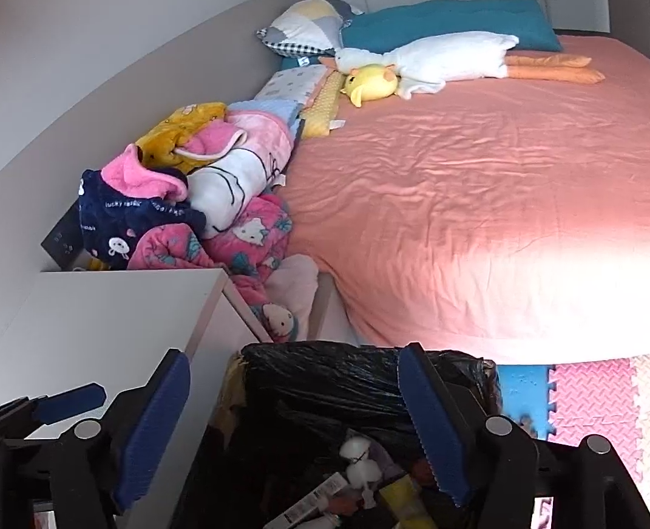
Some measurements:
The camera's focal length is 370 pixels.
Query: What's the distance from my viewpoint to the surface at (343, 156) (cm)? A rough figure will do.
Result: It's 107 cm away.
Query: What's the camera's distance to the surface at (512, 454) (cm)? A rough figure will do.
Result: 7 cm or so.
Query: please estimate depth for the surface at (110, 116)
(Unit: cm) A rough figure will do.
Result: Maybe 78 cm.
